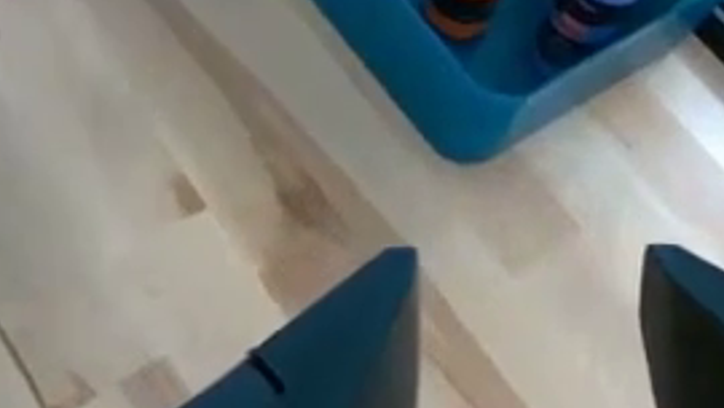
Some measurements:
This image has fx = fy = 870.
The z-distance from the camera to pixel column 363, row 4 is 14.8 in.
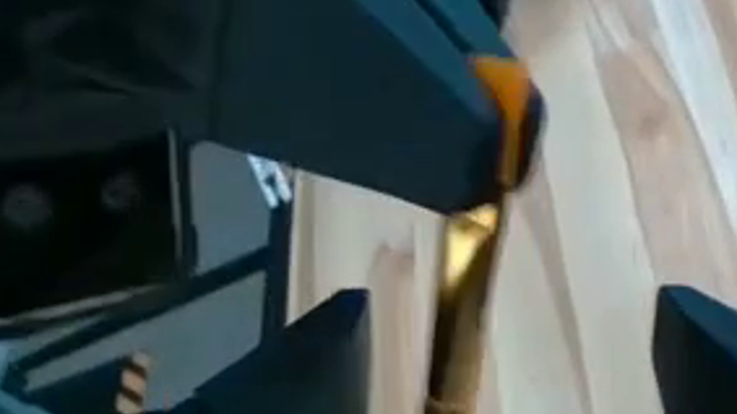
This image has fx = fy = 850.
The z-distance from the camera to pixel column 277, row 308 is 22.1 in.
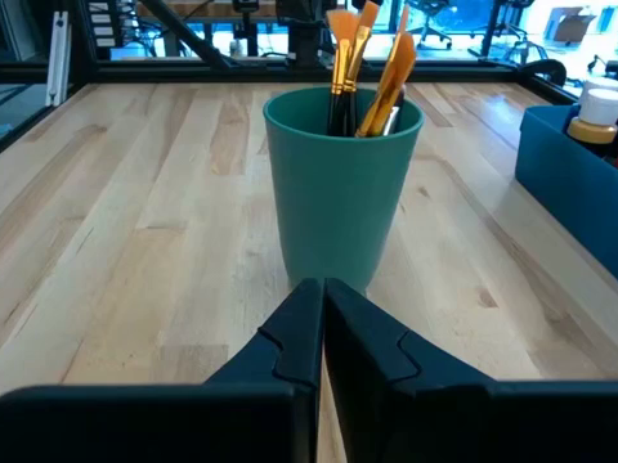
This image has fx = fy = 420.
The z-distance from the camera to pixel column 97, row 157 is 17.4 in.
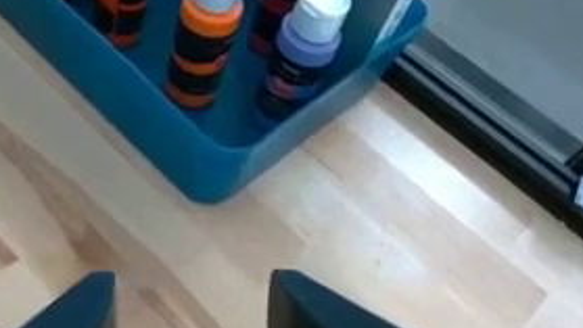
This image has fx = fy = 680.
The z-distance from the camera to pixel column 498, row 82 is 73.7 in.
